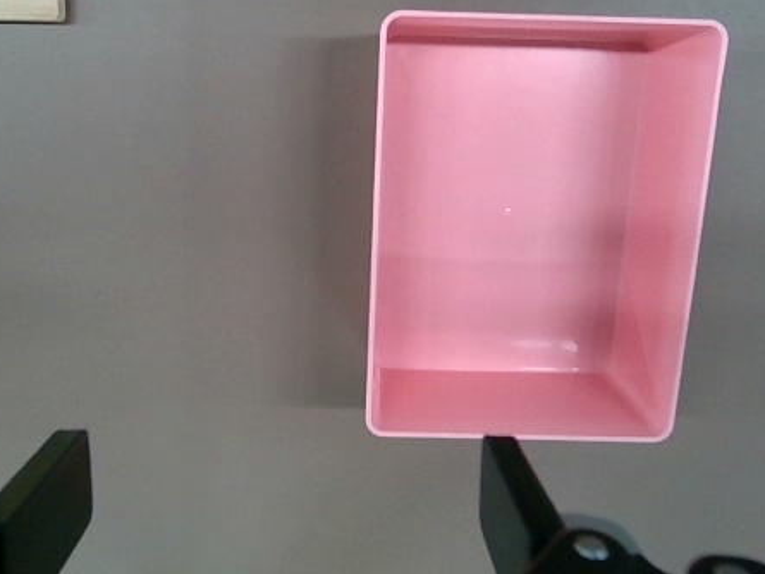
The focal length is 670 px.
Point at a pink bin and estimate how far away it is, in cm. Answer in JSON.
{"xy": [547, 141], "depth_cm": 57.1}
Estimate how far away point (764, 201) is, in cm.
58.0
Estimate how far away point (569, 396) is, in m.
0.58
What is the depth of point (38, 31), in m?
0.56
